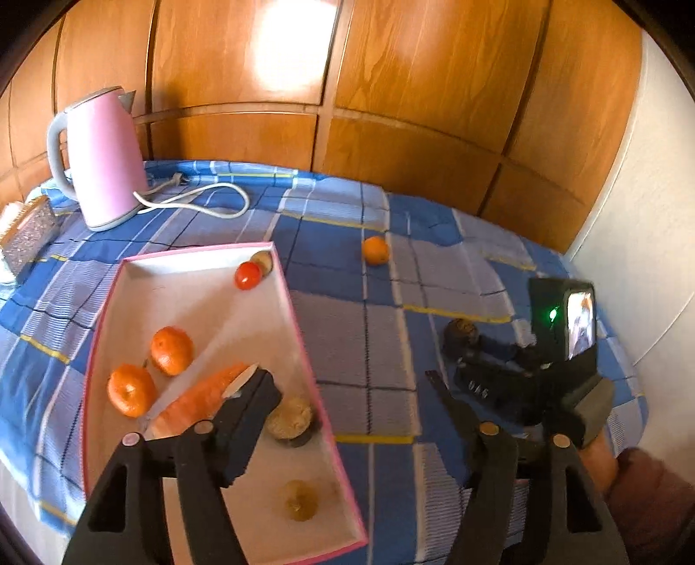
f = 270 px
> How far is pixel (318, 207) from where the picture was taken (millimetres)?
Estimated at 417 mm.
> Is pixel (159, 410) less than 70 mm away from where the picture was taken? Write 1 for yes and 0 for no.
0
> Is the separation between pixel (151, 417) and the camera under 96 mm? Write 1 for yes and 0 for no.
0
